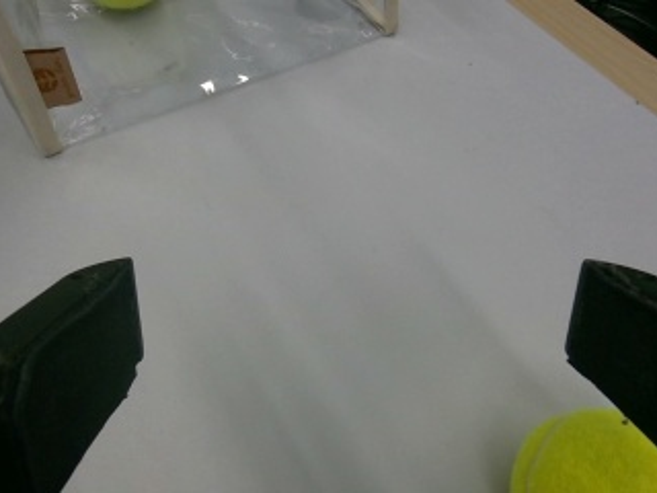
Operator: Can you tell how far the tennis ball at (600, 457) is from the camera? Roughly is fine.
Robot: 14 centimetres
Operator: the depth at the spot at pixel (602, 344)? Roughly is fine.
Robot: 8 centimetres
Operator: Report the depth value at the spot at pixel (70, 216). Roughly is fine.
Robot: 22 centimetres
Operator: What is the depth value of the spot at pixel (341, 122)? Roughly is fine.
Robot: 28 centimetres
Operator: How far does the spot at pixel (261, 185) lie from the point of view of this shot? Roughly is fine.
Robot: 25 centimetres
Operator: Guess how far the spot at pixel (79, 183) is from the lens. Roughly is fine.
Robot: 24 centimetres
Operator: how far the spot at pixel (565, 35) from the tennis ball at (600, 457)
Roughly is fine.
Robot: 37 centimetres
Operator: Find the depth of the spot at pixel (565, 35). Roughly is fine.
Robot: 38 centimetres
